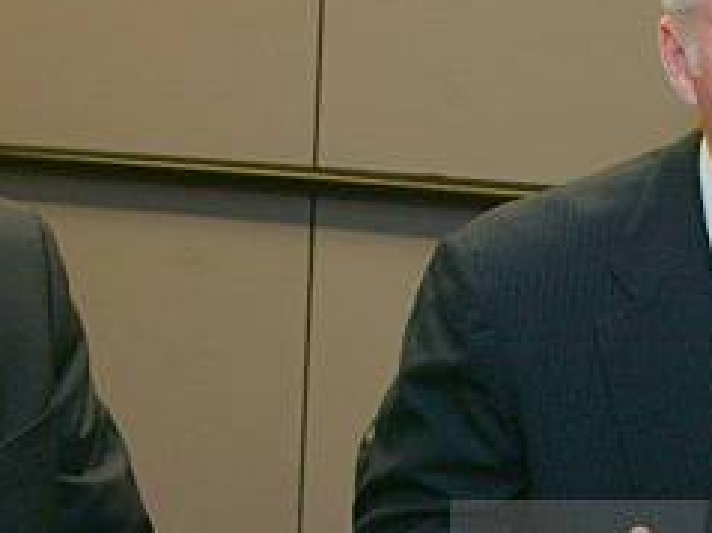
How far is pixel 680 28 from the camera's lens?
2.17 m

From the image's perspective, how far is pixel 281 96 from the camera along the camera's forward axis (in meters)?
5.02

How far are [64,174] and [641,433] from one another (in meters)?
3.43

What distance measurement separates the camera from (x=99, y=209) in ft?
17.5

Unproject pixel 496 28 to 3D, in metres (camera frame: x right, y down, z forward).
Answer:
(0.30, -0.51, 4.71)

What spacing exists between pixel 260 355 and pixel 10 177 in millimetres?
853

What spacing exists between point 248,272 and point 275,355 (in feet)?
0.68

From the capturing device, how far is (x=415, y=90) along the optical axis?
4.83 metres

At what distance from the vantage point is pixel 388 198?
15.9ft

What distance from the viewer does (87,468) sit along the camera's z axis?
2356 millimetres

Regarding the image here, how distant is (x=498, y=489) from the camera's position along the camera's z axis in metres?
2.14

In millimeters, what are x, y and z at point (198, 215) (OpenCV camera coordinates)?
(-378, -121, 5178)

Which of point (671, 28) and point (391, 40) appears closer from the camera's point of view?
point (671, 28)

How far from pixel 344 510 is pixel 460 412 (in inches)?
113

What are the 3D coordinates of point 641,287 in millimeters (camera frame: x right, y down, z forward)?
(279, 21, 2122)

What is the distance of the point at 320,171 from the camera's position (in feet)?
16.3

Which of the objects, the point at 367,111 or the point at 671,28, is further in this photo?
the point at 367,111

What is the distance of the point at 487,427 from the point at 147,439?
327 centimetres

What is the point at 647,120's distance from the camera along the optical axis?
14.9ft

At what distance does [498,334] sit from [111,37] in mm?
3276
